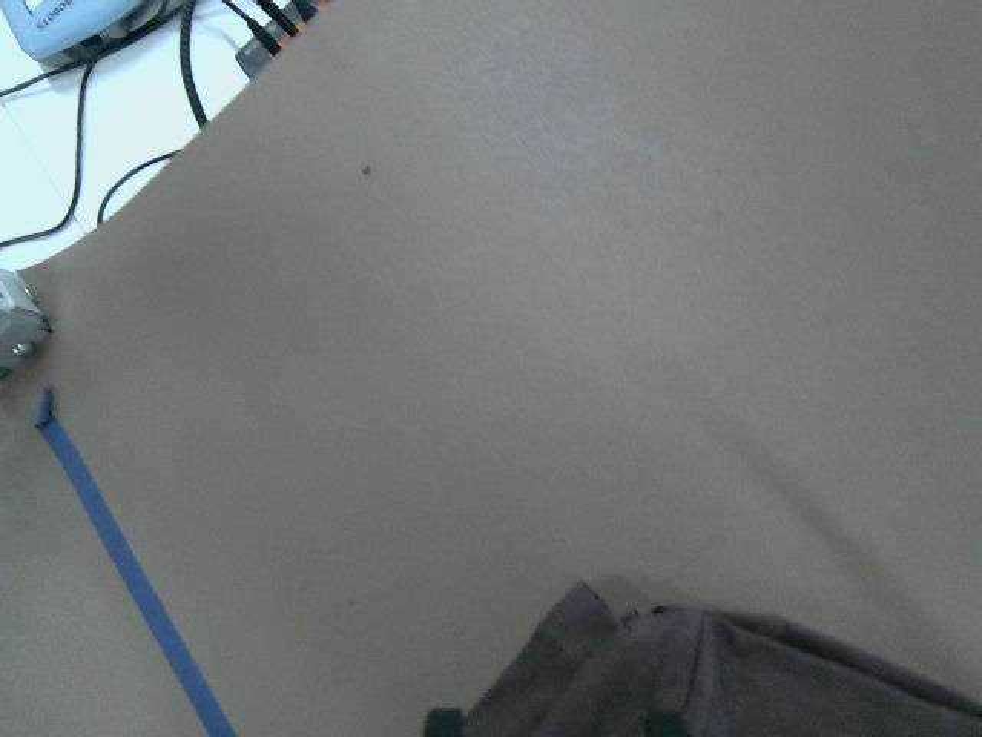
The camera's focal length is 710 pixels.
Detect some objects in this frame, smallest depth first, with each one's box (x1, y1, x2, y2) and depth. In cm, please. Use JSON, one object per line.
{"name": "dark gray cloth", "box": [463, 585, 982, 737], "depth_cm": 24.5}
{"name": "blue tape strip", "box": [35, 390, 235, 737], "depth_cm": 29.6}
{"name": "gray connector box", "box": [0, 269, 52, 379], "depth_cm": 31.5}

